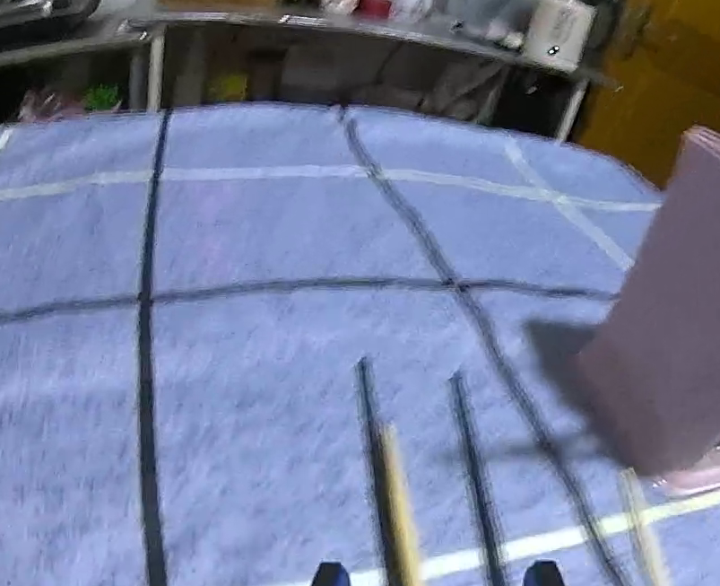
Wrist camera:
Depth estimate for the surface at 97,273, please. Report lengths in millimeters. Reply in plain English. Roughly 271mm from the viewpoint.
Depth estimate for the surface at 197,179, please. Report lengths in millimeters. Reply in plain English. About 374mm from the camera.
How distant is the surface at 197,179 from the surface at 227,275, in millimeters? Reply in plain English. About 125mm, straight-line.
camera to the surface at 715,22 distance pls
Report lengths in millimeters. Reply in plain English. Approximately 1287mm.
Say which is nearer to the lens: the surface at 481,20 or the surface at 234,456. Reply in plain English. The surface at 234,456 is in front.
